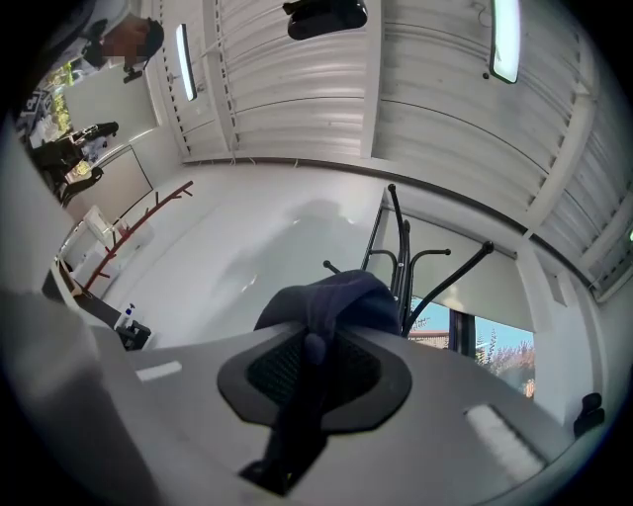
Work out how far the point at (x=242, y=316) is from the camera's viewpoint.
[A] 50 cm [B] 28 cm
[A] 50 cm
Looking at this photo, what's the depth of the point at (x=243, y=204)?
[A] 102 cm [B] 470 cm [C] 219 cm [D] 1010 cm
[A] 102 cm
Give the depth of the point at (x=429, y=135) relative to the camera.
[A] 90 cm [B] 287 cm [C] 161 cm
[A] 90 cm
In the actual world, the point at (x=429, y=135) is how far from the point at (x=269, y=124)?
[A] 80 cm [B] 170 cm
[B] 170 cm
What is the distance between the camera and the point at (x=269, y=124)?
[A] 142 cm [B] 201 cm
[A] 142 cm
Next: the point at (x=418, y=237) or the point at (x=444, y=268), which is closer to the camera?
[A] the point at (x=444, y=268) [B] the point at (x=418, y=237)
[A] the point at (x=444, y=268)
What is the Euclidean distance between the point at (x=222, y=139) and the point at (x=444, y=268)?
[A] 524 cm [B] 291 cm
[B] 291 cm
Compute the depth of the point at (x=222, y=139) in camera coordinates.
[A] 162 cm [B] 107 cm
[A] 162 cm
